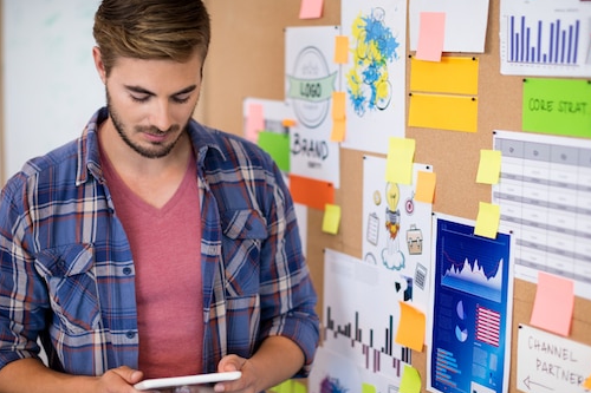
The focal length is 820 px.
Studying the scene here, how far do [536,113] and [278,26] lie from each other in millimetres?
960

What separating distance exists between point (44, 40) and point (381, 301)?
6.45 feet

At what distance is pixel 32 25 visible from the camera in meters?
3.31

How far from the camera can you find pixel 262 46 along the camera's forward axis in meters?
2.29

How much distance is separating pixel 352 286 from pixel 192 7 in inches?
30.8

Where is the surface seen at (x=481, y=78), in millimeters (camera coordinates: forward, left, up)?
(1566, -358, 227)

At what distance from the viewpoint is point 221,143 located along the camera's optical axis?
1.83 m

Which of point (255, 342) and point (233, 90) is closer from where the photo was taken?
point (255, 342)

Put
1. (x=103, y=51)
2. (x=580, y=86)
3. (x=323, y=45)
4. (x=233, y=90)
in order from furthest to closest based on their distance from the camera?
(x=233, y=90)
(x=323, y=45)
(x=103, y=51)
(x=580, y=86)

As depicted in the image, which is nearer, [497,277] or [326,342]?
[497,277]

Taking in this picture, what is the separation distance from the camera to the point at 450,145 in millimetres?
1655

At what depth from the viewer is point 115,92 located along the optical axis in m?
1.66

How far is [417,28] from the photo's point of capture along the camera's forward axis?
5.61 feet

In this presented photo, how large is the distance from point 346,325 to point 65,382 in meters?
0.73

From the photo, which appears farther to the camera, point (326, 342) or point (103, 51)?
point (326, 342)

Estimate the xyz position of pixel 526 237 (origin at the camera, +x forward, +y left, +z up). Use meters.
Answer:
(1.50, -0.43, -0.08)

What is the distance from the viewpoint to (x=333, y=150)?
204 cm

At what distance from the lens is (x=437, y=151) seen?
5.55ft

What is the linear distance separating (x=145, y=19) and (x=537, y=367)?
1.00 meters

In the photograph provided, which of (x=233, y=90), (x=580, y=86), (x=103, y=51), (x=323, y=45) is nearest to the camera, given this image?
(x=580, y=86)

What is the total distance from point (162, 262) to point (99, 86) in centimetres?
127

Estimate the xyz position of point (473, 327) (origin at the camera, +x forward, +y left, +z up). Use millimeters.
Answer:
(1625, -357, -263)

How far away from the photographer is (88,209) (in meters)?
1.70
